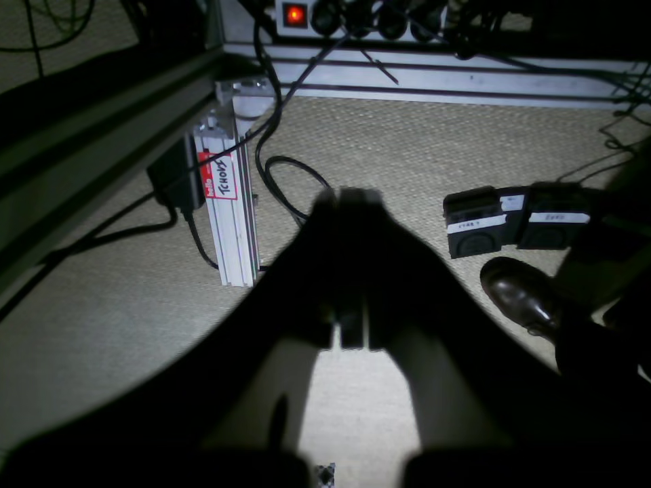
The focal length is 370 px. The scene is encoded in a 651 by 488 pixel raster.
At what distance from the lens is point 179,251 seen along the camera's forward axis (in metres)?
0.83

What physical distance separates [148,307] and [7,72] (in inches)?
20.88

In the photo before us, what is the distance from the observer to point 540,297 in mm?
710

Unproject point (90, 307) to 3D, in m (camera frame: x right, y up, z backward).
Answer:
(-0.553, -0.151, -0.937)

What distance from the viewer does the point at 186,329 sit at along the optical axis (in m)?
0.95

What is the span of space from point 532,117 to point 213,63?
48.4cm

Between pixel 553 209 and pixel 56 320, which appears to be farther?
pixel 56 320

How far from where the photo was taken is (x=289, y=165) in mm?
650

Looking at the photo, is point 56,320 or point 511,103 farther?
point 56,320

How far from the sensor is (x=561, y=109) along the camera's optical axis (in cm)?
56.2

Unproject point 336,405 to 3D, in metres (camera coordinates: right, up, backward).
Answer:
(0.034, -0.446, -1.024)

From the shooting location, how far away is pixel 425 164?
0.63 m

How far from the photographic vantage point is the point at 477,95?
19.74 inches

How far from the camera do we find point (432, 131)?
1.967 ft

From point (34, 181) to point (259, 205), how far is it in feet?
1.58

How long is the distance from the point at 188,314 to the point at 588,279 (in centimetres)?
90.4

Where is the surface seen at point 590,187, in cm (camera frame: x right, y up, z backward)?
(48.4, 10.4, -63.3)

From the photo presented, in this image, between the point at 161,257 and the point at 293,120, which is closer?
the point at 293,120

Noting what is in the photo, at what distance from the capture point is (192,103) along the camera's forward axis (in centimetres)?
41.2

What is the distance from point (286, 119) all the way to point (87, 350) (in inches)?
32.92

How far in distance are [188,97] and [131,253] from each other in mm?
545
